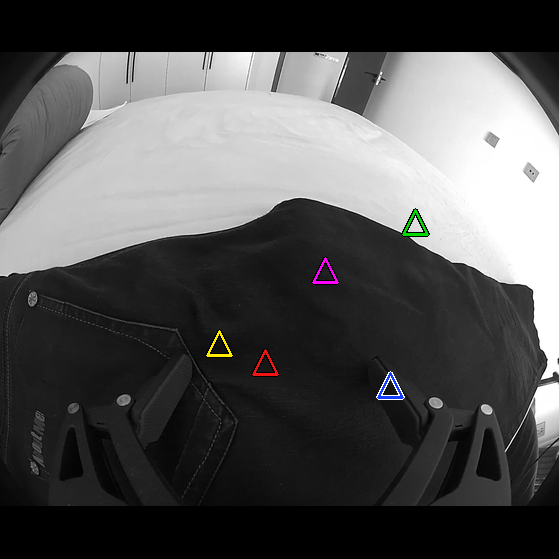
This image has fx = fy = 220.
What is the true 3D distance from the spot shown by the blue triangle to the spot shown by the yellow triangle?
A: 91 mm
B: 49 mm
A: 91 mm
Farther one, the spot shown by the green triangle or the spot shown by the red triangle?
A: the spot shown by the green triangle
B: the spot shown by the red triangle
A: the spot shown by the green triangle
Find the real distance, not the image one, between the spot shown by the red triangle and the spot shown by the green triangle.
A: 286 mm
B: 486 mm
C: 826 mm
A: 286 mm
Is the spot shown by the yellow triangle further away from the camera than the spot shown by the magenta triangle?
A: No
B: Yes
A: No
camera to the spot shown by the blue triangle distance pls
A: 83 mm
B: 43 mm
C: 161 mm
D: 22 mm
A: 83 mm
